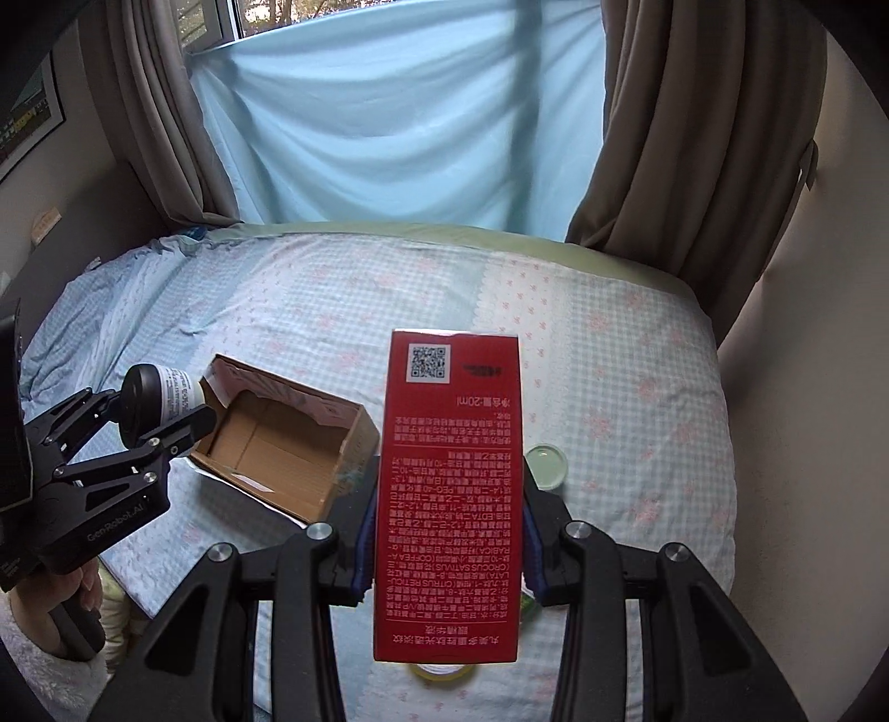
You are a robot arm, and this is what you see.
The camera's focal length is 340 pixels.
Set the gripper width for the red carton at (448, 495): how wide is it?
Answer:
3.9 cm
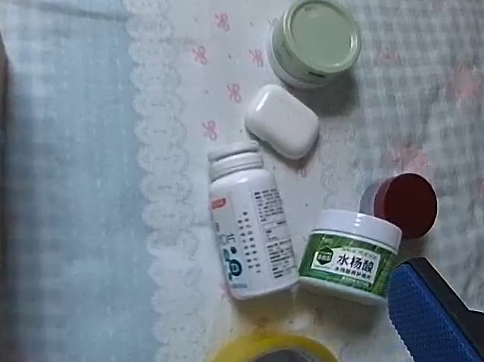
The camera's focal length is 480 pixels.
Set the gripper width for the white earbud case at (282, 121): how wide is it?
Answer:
6.2 cm
